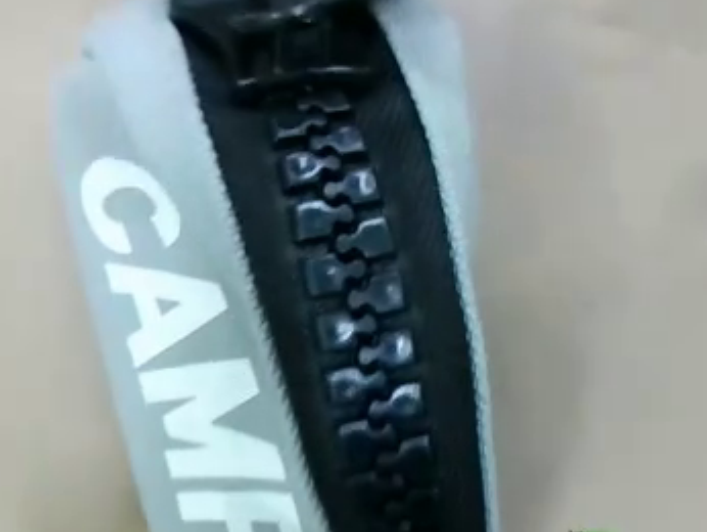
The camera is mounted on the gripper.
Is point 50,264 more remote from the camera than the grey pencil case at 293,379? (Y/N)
Y

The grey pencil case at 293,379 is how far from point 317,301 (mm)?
13 millimeters

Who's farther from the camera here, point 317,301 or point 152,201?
point 152,201

